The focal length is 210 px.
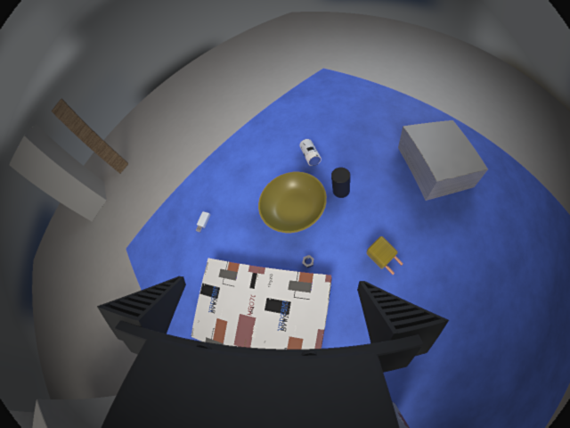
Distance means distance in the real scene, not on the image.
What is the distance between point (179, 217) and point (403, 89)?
193.7 centimetres

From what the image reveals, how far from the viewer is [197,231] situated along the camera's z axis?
383 millimetres

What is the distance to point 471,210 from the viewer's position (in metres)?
0.269

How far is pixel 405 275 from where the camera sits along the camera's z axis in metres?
0.265

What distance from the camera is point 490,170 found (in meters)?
0.284

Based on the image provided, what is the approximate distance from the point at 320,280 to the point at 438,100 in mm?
1923

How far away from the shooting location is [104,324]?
112.2 centimetres

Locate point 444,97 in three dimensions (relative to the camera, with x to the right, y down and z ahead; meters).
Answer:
(1.402, -1.019, 1.276)

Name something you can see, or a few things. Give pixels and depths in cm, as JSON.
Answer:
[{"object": "plug", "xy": [382, 253], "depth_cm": 26.6}, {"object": "box", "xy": [440, 158], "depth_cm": 26.5}, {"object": "book", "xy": [261, 307], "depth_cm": 27.9}, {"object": "cylinder", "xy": [340, 182], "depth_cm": 30.5}, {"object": "bowl", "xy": [292, 201], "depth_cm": 36.0}, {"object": "nut", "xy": [305, 258], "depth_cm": 30.7}]

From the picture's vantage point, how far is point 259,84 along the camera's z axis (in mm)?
1906

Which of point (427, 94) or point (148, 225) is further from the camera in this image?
point (427, 94)

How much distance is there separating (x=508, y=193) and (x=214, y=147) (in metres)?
1.756

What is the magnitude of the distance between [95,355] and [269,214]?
7.059ft

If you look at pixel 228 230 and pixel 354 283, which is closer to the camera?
pixel 354 283

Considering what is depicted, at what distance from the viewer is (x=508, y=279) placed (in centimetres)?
19.9

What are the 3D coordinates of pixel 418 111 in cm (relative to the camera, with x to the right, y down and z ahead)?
(31.6, -24.2, 39.1)

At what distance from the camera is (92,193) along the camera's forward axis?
1611mm

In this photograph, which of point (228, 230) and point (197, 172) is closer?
point (228, 230)
